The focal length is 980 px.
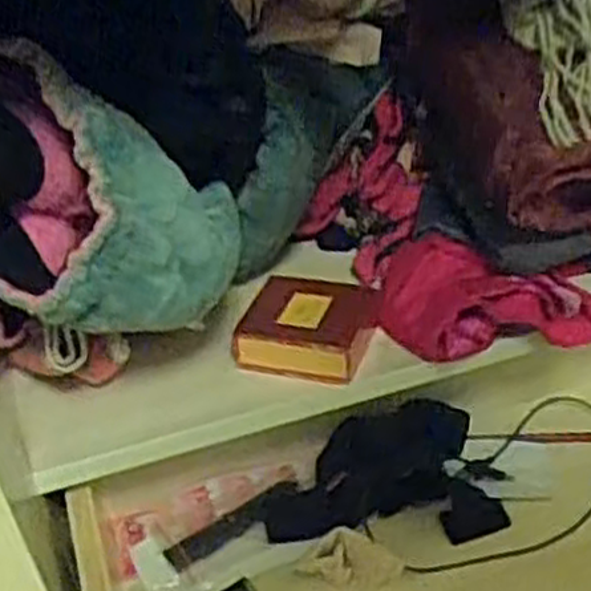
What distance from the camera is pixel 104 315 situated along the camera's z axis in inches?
20.20

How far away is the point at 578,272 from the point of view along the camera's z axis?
67.8 cm

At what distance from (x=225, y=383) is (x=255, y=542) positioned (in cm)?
11.5

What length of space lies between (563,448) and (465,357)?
0.489ft

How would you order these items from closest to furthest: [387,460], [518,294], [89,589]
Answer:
[89,589] → [518,294] → [387,460]

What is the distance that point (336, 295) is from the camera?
66.2cm

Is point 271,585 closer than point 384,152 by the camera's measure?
Yes

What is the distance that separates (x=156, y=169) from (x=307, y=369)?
0.589 feet

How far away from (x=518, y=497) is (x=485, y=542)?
0.048 meters

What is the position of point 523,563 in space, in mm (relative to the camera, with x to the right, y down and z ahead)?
(156, 183, 652)

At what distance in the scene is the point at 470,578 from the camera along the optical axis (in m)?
0.646

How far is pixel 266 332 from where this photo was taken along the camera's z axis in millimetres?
638

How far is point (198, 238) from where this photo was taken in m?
0.536

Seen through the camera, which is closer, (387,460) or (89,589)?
(89,589)

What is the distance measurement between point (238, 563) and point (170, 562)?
0.047 metres

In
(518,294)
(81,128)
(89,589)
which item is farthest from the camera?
(518,294)

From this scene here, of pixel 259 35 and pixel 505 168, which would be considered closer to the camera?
pixel 505 168

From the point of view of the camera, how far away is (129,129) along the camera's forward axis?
51.6cm

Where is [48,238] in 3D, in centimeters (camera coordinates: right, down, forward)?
(-13.2, -3.0, 53.6)

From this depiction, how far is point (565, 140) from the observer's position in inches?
22.26

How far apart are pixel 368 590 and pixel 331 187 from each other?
0.298 m

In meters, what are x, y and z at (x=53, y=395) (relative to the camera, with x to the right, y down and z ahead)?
(-0.159, 0.066, 0.650)

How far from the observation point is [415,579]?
646 mm
